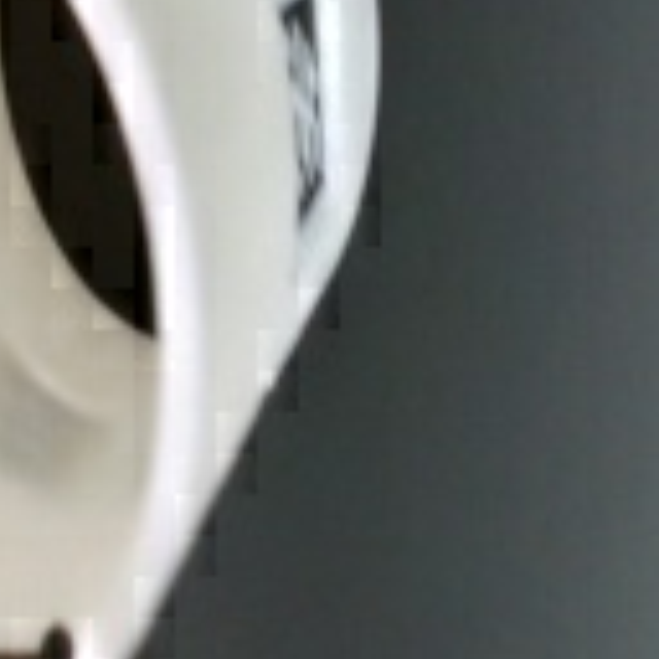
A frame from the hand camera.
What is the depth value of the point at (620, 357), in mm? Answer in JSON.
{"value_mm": 184}
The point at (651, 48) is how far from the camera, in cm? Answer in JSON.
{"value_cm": 17.1}
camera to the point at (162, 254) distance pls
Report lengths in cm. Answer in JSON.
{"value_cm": 8.4}
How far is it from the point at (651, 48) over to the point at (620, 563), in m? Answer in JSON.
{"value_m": 0.070}
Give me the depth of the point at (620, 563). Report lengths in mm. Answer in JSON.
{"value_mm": 194}
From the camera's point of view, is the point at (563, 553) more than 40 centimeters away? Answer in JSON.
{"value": false}
